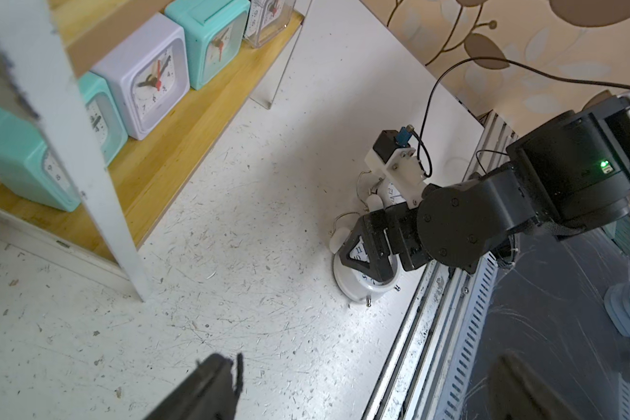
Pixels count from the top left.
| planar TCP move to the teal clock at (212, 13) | Left 109 mm; up 88 mm |
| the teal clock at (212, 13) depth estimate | 233 mm |
